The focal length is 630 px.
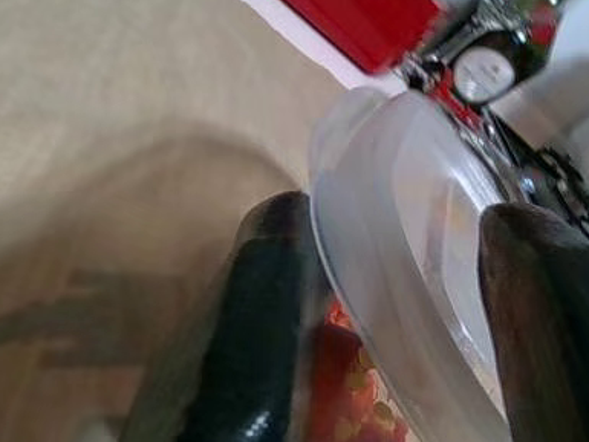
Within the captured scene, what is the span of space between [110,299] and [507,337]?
0.105 metres

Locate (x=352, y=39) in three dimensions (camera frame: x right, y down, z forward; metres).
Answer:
(0.040, -0.127, 0.428)

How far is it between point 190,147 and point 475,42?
42.4 centimetres

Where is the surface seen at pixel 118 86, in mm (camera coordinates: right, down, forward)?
(-59, -45, 214)

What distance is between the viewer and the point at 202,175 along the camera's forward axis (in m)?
0.219

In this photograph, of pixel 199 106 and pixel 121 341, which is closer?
pixel 121 341

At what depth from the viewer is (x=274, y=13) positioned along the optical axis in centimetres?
38.6

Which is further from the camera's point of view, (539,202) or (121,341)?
(539,202)

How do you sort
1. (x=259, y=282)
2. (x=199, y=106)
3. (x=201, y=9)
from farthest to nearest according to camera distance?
(x=201, y=9) → (x=199, y=106) → (x=259, y=282)

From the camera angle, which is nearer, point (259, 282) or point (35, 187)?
point (259, 282)

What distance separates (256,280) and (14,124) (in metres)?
0.124

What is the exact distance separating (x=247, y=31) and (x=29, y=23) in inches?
5.79

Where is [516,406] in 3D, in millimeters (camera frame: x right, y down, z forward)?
(28, 23, 78)

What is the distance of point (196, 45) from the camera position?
0.902 ft

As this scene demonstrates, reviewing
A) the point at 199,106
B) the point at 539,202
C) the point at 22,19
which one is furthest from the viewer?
the point at 539,202

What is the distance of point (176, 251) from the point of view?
0.185m

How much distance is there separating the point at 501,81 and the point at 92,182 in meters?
0.484

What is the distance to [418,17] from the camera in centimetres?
42.3

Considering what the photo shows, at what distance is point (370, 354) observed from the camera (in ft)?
0.322

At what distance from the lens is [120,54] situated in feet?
0.741

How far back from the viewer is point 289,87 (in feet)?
1.063

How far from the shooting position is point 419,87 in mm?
523

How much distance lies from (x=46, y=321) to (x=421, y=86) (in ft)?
1.420
